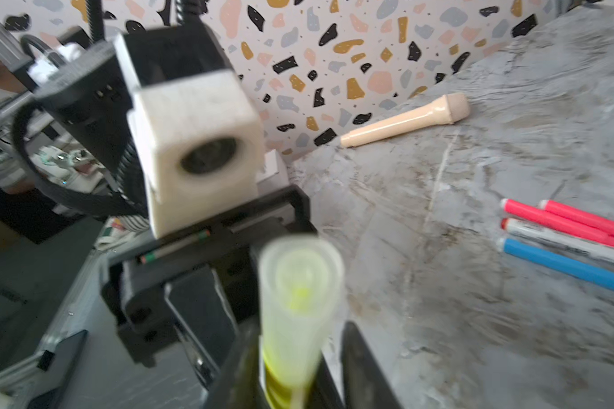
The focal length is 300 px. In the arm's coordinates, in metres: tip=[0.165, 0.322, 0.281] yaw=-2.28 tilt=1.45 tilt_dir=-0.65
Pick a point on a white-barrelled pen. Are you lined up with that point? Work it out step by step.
White-barrelled pen: pixel (574, 244)
Where the gripper would land if lowered vertically: (324, 367)
Offset right in the image ≈ 0.195 m
Offset up in the image ≈ 0.163 m
Image right, in the arm's axes = (cos(yaw), sin(yaw)) = (cos(-2.28), sin(-2.28)) = (-0.651, -0.759)
Image up, in the arm's axes = (-sin(yaw), cos(yaw)) = (0.759, -0.651)
Move = offset right * image right + offset up * image up = 0.195 * (-0.651, -0.759) + 0.163 * (0.759, -0.651) = (-0.003, -0.254) m
Goal = tip + move = (0.165, 0.322) + (-0.003, -0.254) = (0.162, 0.068) m
Length of the move = sqrt((-0.003)^2 + (-0.254)^2) = 0.254 m
Lined up (within 0.02 m)? 0.254 >= 0.02, so no
